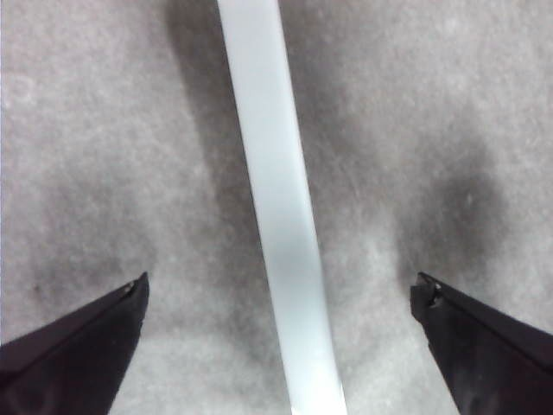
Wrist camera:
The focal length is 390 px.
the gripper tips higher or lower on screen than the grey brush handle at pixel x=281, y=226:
Lower.
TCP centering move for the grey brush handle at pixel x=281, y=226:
Left by 0 cm, up by 2 cm.
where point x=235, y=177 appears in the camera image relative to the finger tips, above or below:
Above.
